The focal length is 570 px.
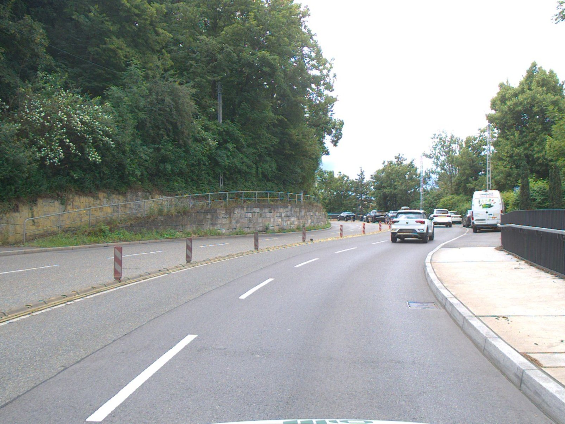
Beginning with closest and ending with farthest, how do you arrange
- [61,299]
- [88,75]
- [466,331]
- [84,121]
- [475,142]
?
[466,331]
[61,299]
[84,121]
[88,75]
[475,142]

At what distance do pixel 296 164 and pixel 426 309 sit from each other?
39466 millimetres

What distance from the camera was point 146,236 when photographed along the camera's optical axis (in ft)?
87.8

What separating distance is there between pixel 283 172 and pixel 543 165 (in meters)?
23.4

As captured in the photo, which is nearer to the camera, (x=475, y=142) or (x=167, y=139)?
(x=167, y=139)

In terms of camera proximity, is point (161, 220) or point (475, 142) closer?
point (161, 220)

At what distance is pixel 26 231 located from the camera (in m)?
20.4

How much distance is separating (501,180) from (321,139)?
57.4ft

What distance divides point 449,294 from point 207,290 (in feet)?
14.9

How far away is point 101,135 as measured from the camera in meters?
25.2

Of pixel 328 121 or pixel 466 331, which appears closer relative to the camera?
pixel 466 331

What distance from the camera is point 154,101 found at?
29.6 metres

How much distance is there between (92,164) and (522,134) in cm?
4046

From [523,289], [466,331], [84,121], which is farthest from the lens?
[84,121]

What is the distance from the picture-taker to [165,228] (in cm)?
2867

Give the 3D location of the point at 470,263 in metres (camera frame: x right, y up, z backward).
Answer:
(4.92, -1.29, -14.81)

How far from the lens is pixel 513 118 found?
51.6 meters

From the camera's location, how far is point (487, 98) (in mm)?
54299

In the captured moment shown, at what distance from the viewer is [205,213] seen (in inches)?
1265

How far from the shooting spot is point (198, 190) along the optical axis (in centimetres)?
3501

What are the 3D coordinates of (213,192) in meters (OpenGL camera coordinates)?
(-4.34, 1.17, -36.25)

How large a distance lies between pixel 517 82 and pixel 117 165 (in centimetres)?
4142

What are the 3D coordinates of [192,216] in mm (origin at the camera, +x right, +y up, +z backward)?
(-4841, -240, -31027)
